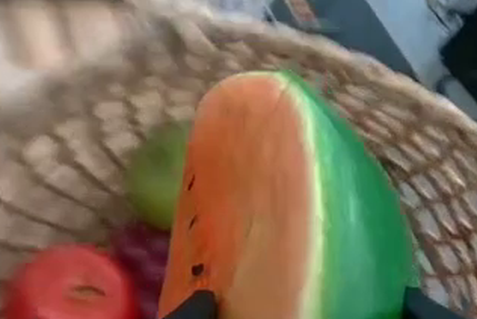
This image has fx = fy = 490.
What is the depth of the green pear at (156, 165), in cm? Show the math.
True size ~ 6.6 cm
Endpoints: (145, 221), (164, 126)
Apparent size = sqrt((164 - 145)**2 + (221 - 126)**2) = 97 px
Depth = focal length * true size / apparent size = 490 * 6.6 / 97 = 33.3 cm
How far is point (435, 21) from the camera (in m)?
2.852
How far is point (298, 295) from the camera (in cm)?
7.8
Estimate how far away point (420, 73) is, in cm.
248.1
